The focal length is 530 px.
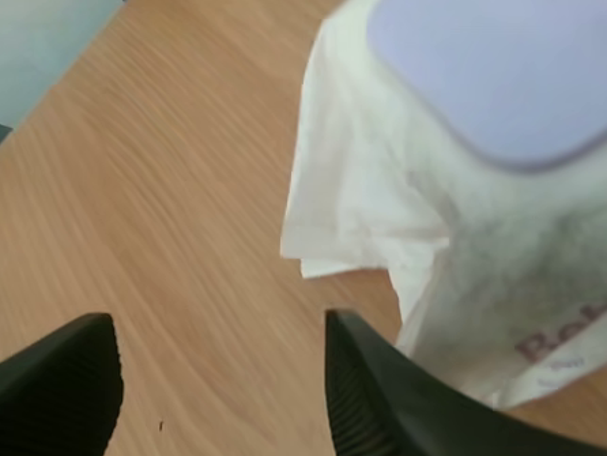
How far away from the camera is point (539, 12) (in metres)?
0.111

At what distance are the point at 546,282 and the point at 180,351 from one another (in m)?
0.159

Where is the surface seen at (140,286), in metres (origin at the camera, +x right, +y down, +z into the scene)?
(-0.076, 0.027, 0.245)

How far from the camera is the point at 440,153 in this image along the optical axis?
0.375 feet

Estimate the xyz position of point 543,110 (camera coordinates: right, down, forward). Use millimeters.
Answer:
(46, -22, 103)

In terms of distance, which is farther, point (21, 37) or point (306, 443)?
point (21, 37)

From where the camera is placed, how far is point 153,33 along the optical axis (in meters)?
0.306

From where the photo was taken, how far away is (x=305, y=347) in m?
0.196

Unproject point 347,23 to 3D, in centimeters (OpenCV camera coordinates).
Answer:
(1.2, -5.5, 14.4)

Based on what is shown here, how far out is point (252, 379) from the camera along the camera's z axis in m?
0.202

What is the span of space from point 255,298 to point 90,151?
151mm

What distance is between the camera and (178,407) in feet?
0.699

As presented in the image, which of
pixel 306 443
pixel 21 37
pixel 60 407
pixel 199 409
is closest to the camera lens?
pixel 60 407

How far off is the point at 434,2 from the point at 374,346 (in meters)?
0.082

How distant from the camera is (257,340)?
20.6 cm

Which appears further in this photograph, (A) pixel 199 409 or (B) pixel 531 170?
(A) pixel 199 409

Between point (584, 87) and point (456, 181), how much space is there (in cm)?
2.9

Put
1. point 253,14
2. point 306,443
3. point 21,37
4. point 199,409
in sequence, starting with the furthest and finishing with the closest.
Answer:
1. point 21,37
2. point 253,14
3. point 199,409
4. point 306,443

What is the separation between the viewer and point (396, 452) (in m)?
0.072

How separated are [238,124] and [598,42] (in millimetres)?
171

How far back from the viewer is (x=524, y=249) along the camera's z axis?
0.348 feet

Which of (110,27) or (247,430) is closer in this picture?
(247,430)

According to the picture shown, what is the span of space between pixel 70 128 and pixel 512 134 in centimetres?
28.2
